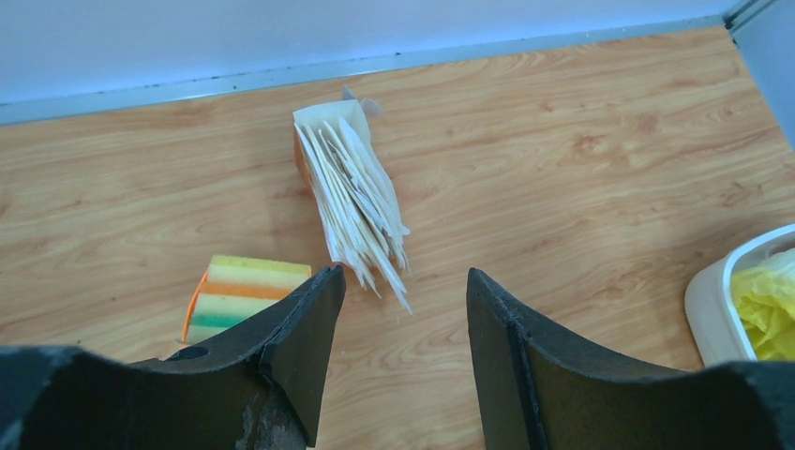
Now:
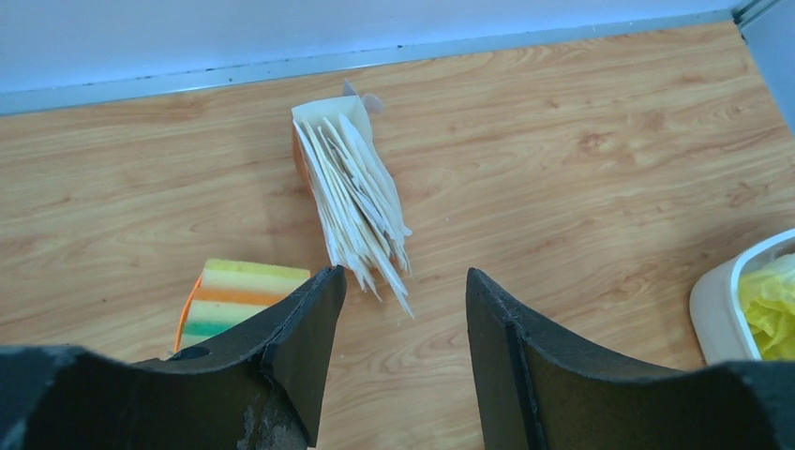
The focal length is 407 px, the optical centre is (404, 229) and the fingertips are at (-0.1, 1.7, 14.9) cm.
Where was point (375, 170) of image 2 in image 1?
[373, 171]
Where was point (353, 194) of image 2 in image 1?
[353, 194]
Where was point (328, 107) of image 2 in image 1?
[328, 111]
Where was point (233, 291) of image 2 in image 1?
[238, 285]
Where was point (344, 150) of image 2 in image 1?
[344, 152]
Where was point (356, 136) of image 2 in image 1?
[355, 139]
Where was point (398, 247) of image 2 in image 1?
[397, 246]
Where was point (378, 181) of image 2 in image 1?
[376, 182]
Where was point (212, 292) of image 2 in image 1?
[218, 286]
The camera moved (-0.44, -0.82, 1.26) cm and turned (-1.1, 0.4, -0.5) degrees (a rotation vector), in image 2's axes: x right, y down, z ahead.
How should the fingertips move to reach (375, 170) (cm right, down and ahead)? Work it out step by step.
In image 1: (373, 171)
Lens distortion: small
With the camera's turn undone = (373, 171) rotated by (1.1, -0.4, 0.5) degrees = (371, 163)
Shift in y = 163 - 170 = -7 px, too small to triangulate
Depth ≈ 34.2 cm
Right of the camera = (x - centre x) · depth / focal length = (375 - 404) · 34.2 / 407 = -2.4 cm
Down from the camera = (y - centre y) · depth / focal length = (170 - 229) · 34.2 / 407 = -5.0 cm
From the fingertips = (right, down, depth) - fingertips = (-2.4, -5.0, 34.2) - (-0.1, 1.7, 14.9) = (-2.3, -6.7, 19.3) cm
Between the fingers? no
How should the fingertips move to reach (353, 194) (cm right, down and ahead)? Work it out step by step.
In image 1: (353, 194)
Lens distortion: small
With the camera's turn undone = (353, 194) rotated by (1.1, -0.4, 0.5) degrees = (350, 186)
Shift in y = 186 - 194 = -8 px, too small to triangulate
Depth ≈ 32.3 cm
Right of the camera = (x - centre x) · depth / focal length = (353 - 404) · 32.3 / 407 = -4.0 cm
Down from the camera = (y - centre y) · depth / focal length = (194 - 229) · 32.3 / 407 = -2.8 cm
From the fingertips = (right, down, depth) - fingertips = (-4.0, -2.8, 32.3) - (-0.1, 1.7, 14.9) = (-3.9, -4.5, 17.4) cm
Between the fingers? no
